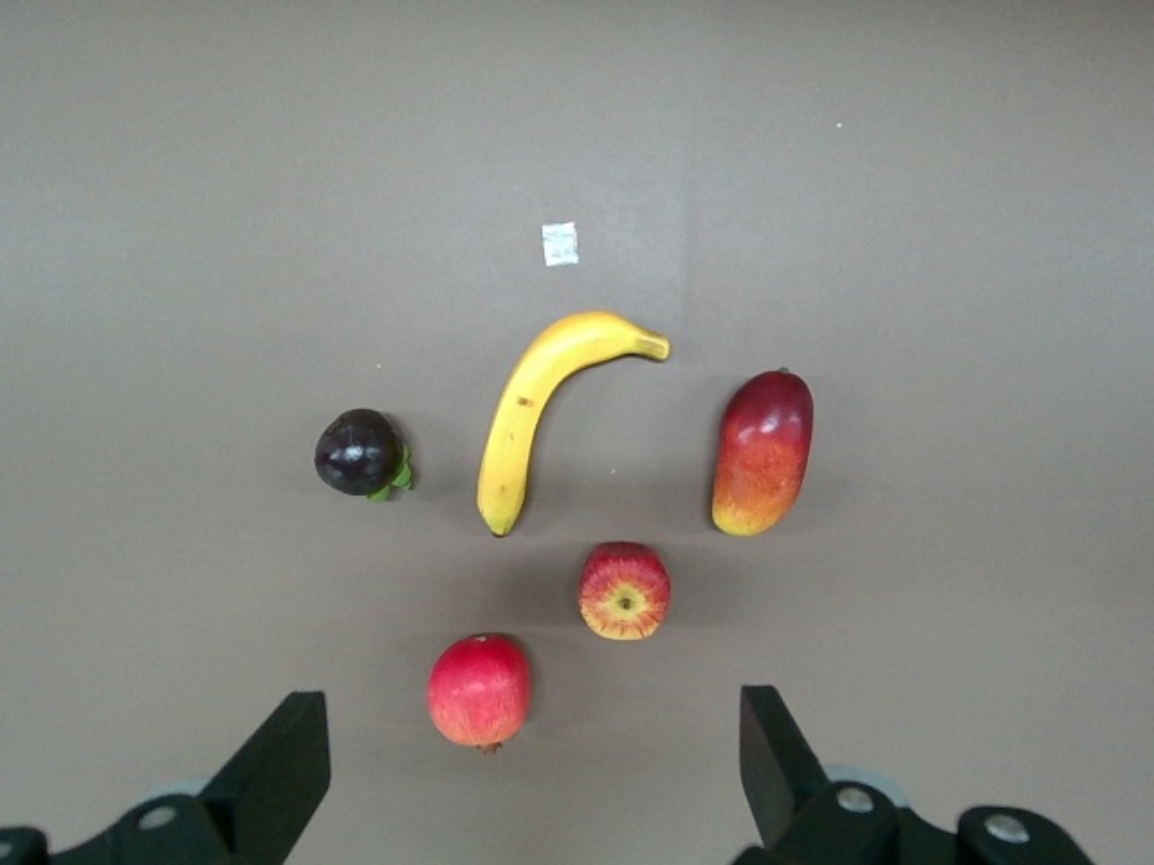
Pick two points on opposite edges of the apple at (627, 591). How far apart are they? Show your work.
Actual size ~ 6.3 cm
Opposite edges: (579, 591), (669, 591)
Size in pixels = 669 - 579 = 90 px
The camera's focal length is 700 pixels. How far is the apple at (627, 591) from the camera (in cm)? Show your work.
Distance = focal length * actual size / size in pixels = 700 * 6.3 / 90 = 49.0 cm
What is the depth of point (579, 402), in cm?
52.9
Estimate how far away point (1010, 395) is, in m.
0.519
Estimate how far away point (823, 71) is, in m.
0.489
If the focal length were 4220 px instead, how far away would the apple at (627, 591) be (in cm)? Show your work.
Distance = focal length * actual size / size in pixels = 4220 * 6.3 / 90 = 295.4 cm
